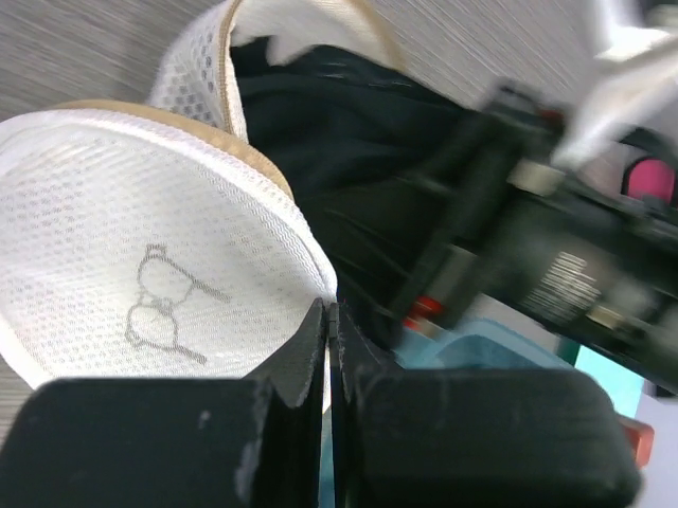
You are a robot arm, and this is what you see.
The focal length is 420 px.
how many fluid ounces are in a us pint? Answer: 16 fluid ounces
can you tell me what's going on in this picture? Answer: a dark gripper is up against a white fabric item with a tan edge, with black fabric, a blurry dark object and a teal container nearby on a grey surface.
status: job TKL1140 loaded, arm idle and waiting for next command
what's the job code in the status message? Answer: TKL1140
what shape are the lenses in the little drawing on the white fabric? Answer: roughly round
How far does the camera sit from the spot at (271, 284)? Measure in cm. Answer: Approximately 15.7 centimetres.
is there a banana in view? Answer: no, there's no banana in view.
I'd like to know the distance between the spot at (339, 158) and the spot at (511, 120). Measure in cm. Answer: Approximately 8.4 centimetres.
whether the spot at (329, 296) is farther from the viewer than the spot at (339, 158) Answer: No.
